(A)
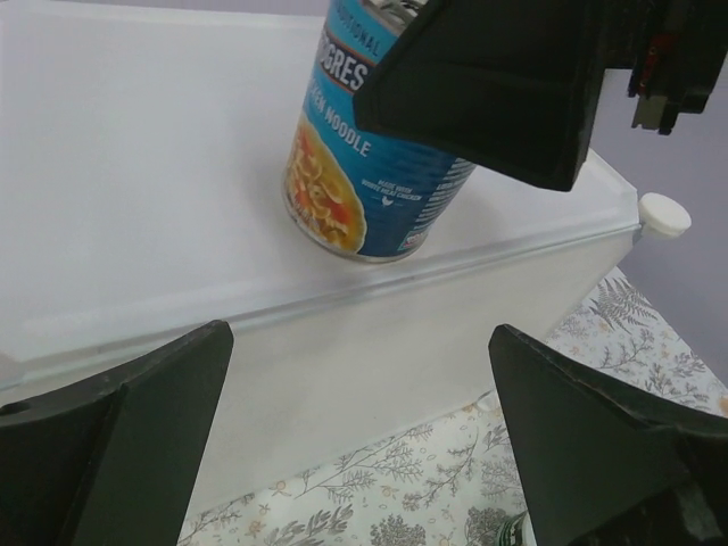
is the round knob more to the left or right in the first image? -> right
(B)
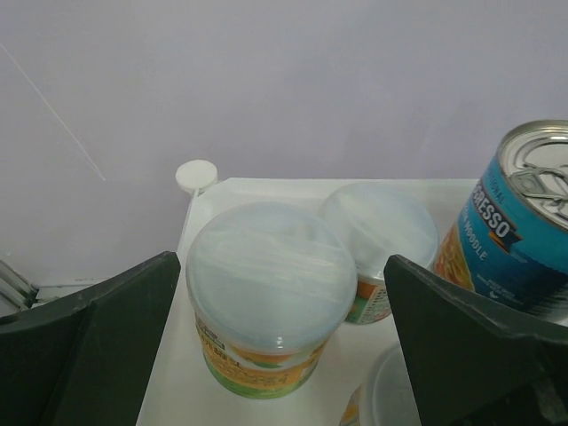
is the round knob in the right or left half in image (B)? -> left
